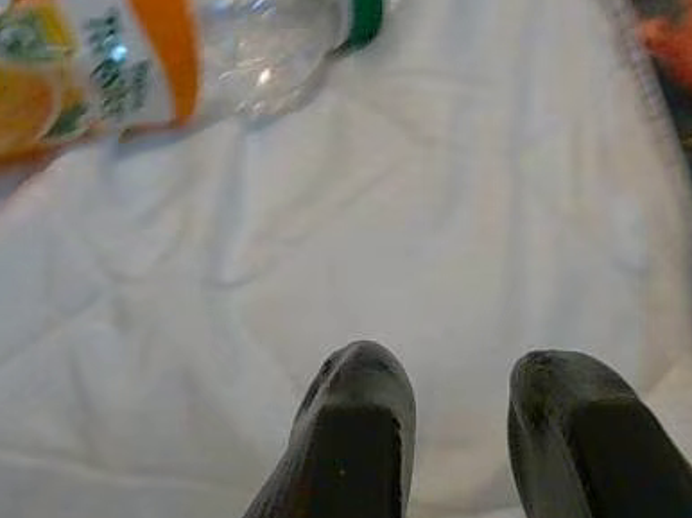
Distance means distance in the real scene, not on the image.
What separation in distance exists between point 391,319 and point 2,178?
4.99 inches

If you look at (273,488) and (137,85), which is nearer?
(273,488)

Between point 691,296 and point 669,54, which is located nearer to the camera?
point 691,296

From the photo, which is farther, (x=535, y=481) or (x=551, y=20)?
(x=551, y=20)

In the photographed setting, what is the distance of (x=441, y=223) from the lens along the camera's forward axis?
0.24m

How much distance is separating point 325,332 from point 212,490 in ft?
0.19

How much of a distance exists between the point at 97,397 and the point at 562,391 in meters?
0.16

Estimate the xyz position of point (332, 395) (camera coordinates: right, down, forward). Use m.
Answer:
(-0.002, 0.015, 0.080)

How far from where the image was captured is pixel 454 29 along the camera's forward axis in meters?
0.29

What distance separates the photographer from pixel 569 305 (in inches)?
9.34

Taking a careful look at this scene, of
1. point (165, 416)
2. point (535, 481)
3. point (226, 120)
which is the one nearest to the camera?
point (535, 481)

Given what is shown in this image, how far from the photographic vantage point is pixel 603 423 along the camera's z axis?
0.07 m

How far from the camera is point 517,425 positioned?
9.8 centimetres

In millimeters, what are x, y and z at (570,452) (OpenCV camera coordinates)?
(22, 19, 69)

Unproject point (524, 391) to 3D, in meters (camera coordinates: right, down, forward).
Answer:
(0.023, 0.018, 0.093)

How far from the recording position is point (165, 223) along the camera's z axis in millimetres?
231

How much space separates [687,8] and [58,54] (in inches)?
9.92

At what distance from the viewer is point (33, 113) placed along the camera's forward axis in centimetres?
22.3

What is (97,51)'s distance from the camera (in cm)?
22.5

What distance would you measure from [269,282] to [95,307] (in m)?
0.05

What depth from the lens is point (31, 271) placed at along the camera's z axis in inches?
8.64

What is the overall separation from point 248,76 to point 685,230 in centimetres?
16.6

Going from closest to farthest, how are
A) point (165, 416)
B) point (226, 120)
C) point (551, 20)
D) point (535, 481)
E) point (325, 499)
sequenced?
point (325, 499) < point (535, 481) < point (165, 416) < point (226, 120) < point (551, 20)
